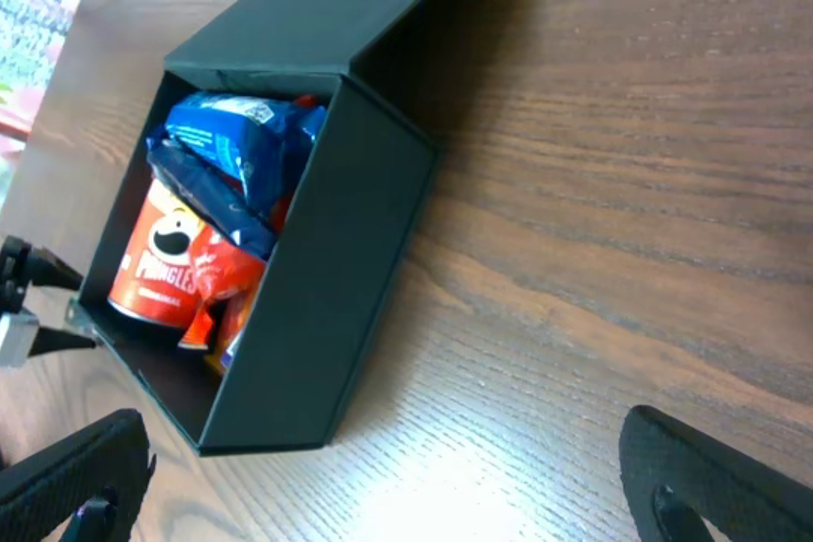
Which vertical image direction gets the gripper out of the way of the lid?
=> Down.
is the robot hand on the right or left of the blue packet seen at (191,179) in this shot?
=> Right.
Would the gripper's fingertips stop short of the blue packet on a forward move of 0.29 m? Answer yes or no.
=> No.
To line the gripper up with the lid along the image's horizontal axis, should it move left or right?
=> Left.
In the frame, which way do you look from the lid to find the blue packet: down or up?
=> Down.
